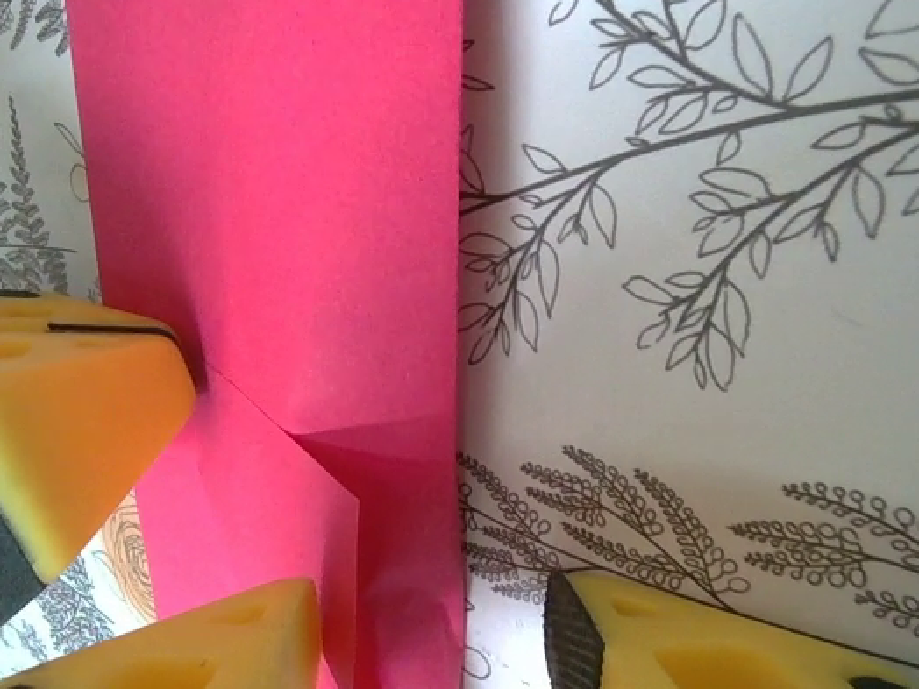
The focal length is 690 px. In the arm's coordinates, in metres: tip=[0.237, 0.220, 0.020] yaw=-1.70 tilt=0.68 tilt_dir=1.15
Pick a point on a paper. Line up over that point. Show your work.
Paper: pixel (270, 69)
Where the gripper would land: (477, 572)
Error right in the picture ≈ -0.033 m
Error up in the picture ≈ 0.071 m
Picture right, in the arm's axes = (cos(yaw), sin(yaw)) = (cos(-1.70), sin(-1.70)) = (-0.129, -0.992)
Picture up, in the arm's axes = (-sin(yaw), cos(yaw)) = (0.992, -0.129)
Move = error right × picture right + error up × picture up = -0.033 × (-0.129, -0.992) + 0.071 × (0.992, -0.129) = (0.075, 0.024) m
Goal = tip + move = (0.237, 0.220) + (0.075, 0.024) = (0.312, 0.244) m
Distance to move = √(0.075² + 0.024²) = 0.079 m
Lined up already (within 0.02 m)? 0.079 ≥ 0.02, so no
